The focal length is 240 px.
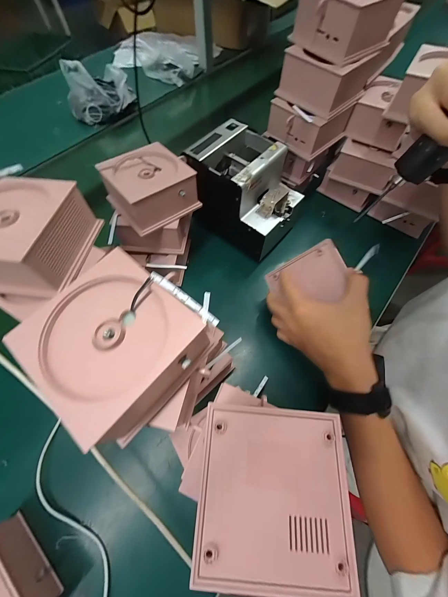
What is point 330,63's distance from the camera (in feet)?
1.102

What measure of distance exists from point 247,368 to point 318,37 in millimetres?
489

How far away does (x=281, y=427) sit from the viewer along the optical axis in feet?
0.639

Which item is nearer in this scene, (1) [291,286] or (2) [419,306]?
(1) [291,286]

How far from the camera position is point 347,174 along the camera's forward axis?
1.507 ft

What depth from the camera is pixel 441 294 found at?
0.340 m

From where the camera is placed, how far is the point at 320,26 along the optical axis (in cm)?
32.7

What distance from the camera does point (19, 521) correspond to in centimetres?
29.0

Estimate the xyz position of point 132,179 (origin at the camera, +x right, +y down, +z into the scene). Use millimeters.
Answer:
(-126, -164, 329)

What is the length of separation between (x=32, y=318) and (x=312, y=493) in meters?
0.243

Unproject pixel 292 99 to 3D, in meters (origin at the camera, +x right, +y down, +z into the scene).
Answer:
(0.112, -0.324, 0.389)

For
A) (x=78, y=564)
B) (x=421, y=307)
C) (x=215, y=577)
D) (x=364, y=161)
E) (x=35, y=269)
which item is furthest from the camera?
(x=364, y=161)

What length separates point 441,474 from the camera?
0.217 metres

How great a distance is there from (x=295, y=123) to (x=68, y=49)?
2317 mm

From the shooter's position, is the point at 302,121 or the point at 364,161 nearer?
the point at 302,121

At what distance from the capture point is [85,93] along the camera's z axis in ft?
2.120

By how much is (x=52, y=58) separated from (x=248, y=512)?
2.493 m

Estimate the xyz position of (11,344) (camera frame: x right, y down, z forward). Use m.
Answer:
(-0.150, 0.032, 0.167)

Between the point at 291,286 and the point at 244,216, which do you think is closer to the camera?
the point at 291,286

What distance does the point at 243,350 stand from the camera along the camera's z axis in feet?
1.281

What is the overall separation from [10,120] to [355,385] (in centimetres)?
106.7

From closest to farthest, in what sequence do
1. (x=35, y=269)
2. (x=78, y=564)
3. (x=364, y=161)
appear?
(x=35, y=269), (x=78, y=564), (x=364, y=161)

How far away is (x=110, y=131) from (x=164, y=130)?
0.672ft
